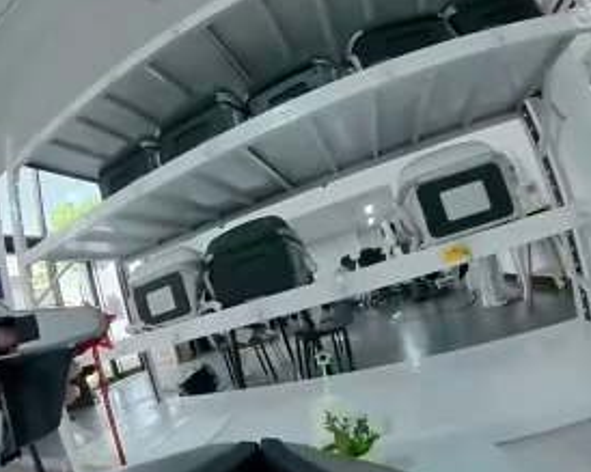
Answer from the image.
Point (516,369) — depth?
around 82.0cm

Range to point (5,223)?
around 399.6cm

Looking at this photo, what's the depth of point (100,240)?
around 120.1cm

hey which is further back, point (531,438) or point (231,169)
point (231,169)

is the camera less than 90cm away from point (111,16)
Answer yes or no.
no

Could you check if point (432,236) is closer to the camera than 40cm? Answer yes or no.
no

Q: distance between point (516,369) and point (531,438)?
around 27.6cm

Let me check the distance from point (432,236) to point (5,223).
around 579.9cm

